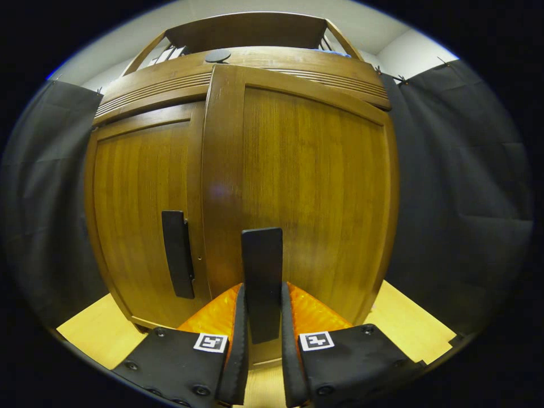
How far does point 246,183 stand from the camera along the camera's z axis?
0.514ft

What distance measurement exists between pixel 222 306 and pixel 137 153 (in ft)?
0.909

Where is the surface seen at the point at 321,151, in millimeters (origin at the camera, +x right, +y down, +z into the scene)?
(53, -65, 183)

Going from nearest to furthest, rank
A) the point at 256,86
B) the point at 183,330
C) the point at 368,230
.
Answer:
the point at 183,330 < the point at 256,86 < the point at 368,230

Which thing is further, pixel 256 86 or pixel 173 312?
pixel 173 312

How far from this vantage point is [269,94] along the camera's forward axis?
15.3 centimetres

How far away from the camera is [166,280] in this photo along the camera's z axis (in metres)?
0.246

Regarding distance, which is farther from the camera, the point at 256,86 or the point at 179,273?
the point at 179,273

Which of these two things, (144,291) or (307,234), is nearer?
(307,234)

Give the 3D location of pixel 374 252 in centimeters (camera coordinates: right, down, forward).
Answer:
(15.9, 8.3, 23.8)

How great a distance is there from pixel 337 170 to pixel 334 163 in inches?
0.41

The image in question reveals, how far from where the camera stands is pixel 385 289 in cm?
62.3

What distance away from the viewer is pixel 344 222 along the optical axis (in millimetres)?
206

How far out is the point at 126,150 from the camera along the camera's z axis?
21.7cm

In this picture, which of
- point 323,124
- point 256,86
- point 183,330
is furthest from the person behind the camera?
point 323,124

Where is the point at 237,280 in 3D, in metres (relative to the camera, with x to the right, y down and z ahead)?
(-0.031, 0.080, 0.149)

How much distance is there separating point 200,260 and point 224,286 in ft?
0.397

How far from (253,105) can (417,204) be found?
107.5cm

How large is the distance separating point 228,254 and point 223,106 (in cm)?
14.8

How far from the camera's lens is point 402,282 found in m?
0.804

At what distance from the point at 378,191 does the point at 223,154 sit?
211mm

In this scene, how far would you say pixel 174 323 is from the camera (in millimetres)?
264

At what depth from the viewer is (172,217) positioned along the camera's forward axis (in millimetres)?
197
